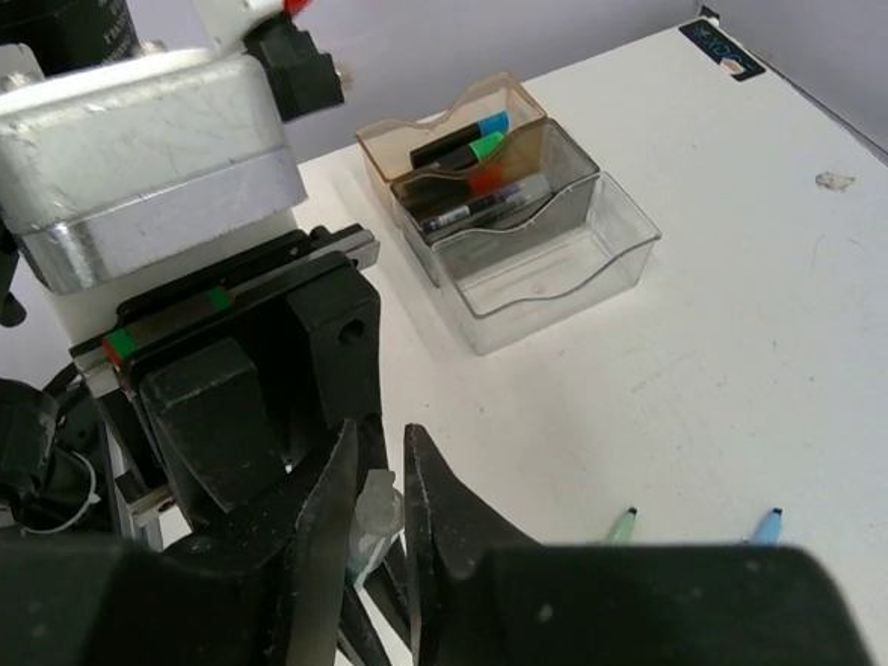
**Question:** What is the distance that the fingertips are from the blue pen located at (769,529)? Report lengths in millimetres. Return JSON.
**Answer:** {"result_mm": 346}

